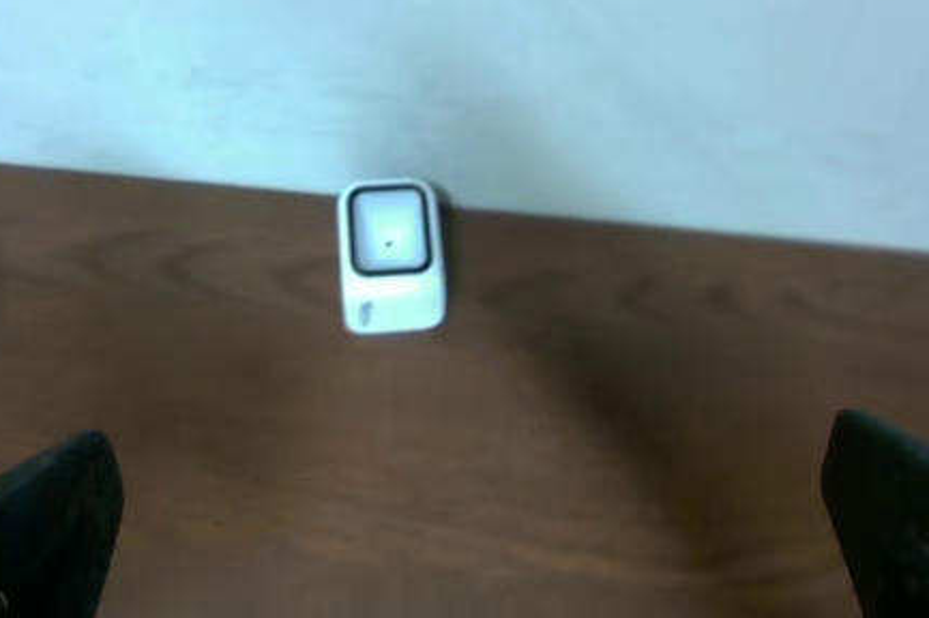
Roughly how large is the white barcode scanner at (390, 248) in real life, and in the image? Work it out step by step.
True size: about 13.6 cm
Edges: (386, 181), (396, 331)
Size in the image = sqrt((396 - 386)^2 + (331 - 181)^2) = 150 px
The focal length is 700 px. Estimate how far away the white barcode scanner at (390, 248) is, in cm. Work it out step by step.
Distance from the camera = focal length * true size / size in the image = 700 * 13.6 / 150 = 63.5 cm
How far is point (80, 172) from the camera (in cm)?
74.0
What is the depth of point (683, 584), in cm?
53.5
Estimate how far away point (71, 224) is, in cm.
69.9
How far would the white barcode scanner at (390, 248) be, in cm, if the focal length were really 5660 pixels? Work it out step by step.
Distance from the camera = focal length * true size / size in the image = 5660 * 13.6 / 150 = 513.2 cm
